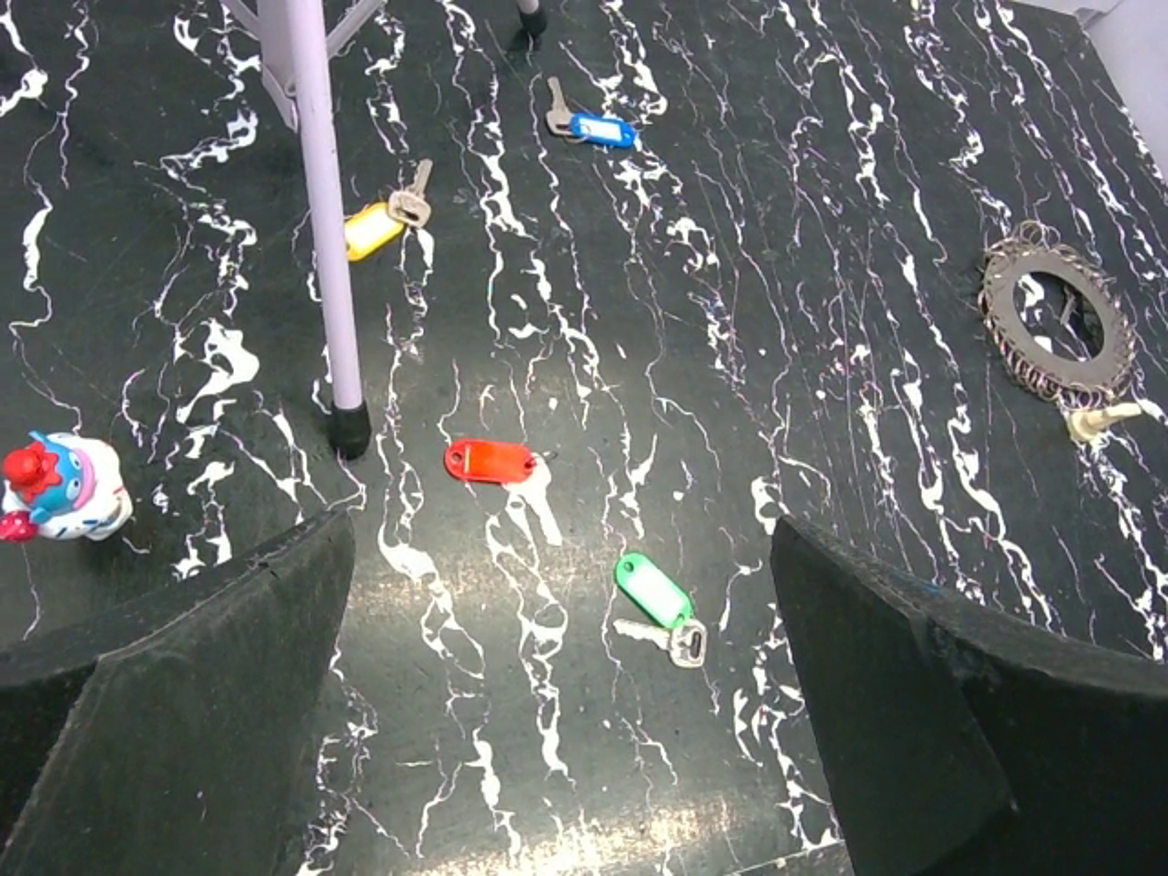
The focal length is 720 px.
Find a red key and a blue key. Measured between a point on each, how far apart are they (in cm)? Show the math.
Red key: pixel (471, 457), depth: about 38.6 cm
Blue key: pixel (597, 128), depth: about 49.8 cm
Gap across the image: about 23.9 cm
Depth gap = 49.8 - 38.6 = 11.2 cm
Total distance = sqrt(gap across the image^2 + depth gap^2) = sqrt(23.9^2 + 11.2^2) = 26.4 cm
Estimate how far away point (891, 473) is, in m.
0.474
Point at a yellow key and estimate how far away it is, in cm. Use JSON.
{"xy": [371, 229], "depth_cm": 41.7}
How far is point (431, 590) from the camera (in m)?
0.359
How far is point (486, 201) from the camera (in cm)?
45.3
